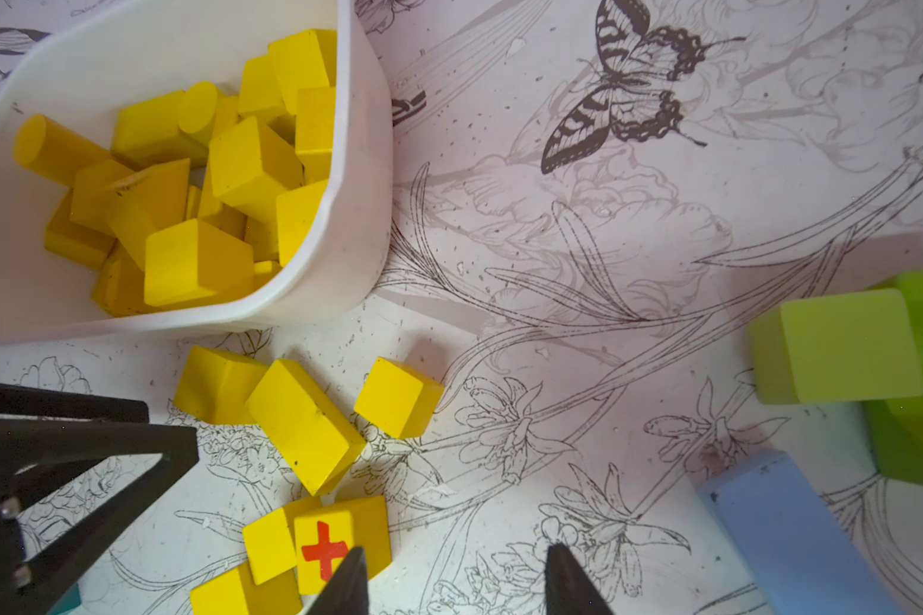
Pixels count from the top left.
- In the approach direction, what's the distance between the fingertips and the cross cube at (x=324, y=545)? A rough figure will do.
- Along where the gripper points, the separation between its tips and the cross cube at (x=324, y=545) is 2 in.
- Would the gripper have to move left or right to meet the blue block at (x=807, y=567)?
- With the gripper as reference, the blue block at (x=807, y=567) sits to the right.
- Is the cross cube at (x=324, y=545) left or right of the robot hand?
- The cross cube at (x=324, y=545) lies to the gripper's left.
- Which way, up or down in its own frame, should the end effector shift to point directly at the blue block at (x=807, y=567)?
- In the gripper's own frame, the vertical direction toward the blue block at (x=807, y=567) is down.
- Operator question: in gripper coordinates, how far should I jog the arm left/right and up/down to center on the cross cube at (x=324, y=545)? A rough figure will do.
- In the gripper's frame, pointing the fingers straight at the cross cube at (x=324, y=545) calls for a shift of 2 in left and 2 in down.
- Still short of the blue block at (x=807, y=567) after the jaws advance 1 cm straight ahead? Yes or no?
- yes
